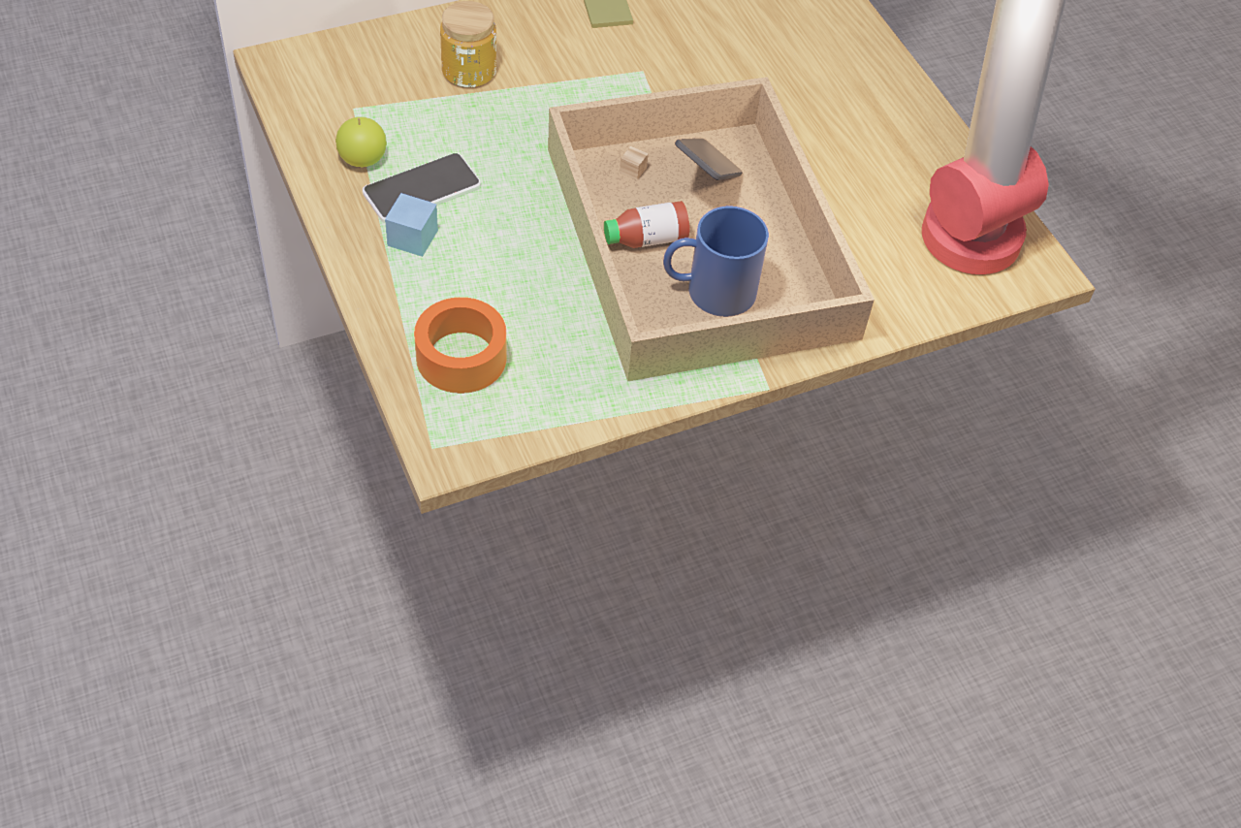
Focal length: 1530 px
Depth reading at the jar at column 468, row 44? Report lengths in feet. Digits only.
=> 6.7
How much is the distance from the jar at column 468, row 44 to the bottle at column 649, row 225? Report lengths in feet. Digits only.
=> 1.2
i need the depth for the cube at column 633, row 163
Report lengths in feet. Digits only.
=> 6.6
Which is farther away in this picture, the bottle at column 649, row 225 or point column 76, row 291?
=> point column 76, row 291
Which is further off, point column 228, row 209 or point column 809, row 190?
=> point column 228, row 209
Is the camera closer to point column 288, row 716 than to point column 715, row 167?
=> No
